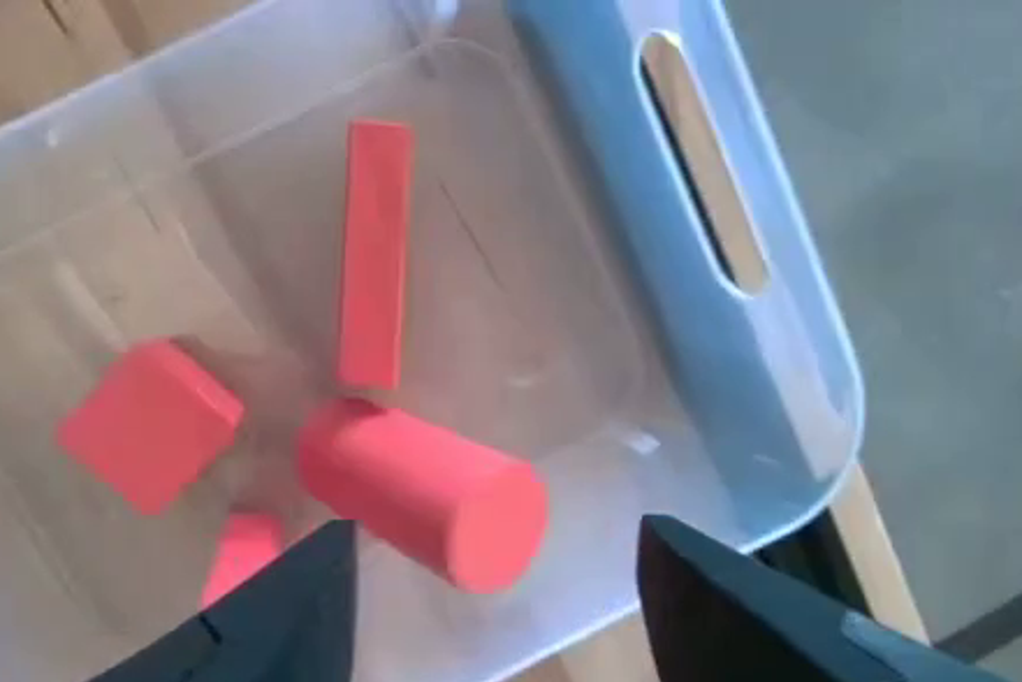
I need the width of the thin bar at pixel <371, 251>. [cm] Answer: 1.6 cm
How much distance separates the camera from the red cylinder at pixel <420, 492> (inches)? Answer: 6.2 in
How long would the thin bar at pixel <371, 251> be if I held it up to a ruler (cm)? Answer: 6.3 cm
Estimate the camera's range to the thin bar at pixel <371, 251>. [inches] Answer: 7.1 in
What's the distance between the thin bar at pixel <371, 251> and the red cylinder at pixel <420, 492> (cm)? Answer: 6.1 cm
